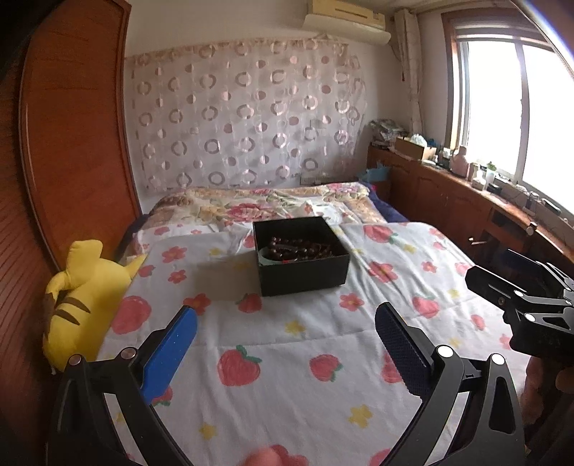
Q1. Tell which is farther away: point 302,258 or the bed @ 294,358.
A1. point 302,258

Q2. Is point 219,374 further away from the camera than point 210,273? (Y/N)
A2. N

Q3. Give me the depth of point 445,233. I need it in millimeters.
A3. 1286 mm

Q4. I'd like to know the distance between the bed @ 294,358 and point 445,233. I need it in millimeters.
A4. 1565 mm

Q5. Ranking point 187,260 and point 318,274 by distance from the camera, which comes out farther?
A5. point 187,260

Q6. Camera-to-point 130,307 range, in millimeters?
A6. 272 mm

